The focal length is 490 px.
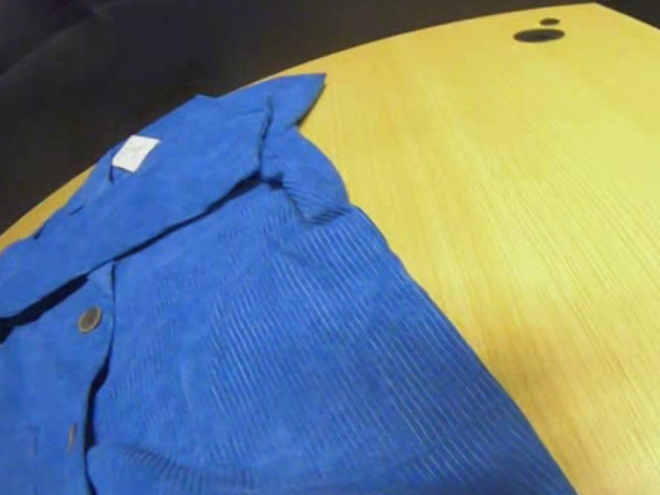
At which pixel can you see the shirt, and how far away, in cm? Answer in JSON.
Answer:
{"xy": [239, 398], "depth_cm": 23.5}

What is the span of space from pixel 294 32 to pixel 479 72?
11.94 inches

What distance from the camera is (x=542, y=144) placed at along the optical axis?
30.6 cm

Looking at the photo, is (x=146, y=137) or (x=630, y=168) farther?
(x=146, y=137)

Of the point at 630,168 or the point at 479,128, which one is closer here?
the point at 630,168

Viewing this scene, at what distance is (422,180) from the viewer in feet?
1.051

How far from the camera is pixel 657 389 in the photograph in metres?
0.151

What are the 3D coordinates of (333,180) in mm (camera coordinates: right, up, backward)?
(0, 54, -351)

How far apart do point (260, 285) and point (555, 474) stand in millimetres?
205

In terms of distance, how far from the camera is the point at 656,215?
220 millimetres

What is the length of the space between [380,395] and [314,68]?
0.538 m

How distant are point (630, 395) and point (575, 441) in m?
0.033

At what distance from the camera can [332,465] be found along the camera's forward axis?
0.610ft

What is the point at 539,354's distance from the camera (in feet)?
0.616

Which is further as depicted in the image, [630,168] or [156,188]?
[156,188]

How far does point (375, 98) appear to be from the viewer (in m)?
0.457

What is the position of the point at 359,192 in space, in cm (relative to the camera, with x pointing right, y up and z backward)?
(1.8, 4.3, -33.6)

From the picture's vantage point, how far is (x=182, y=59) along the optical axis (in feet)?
2.009
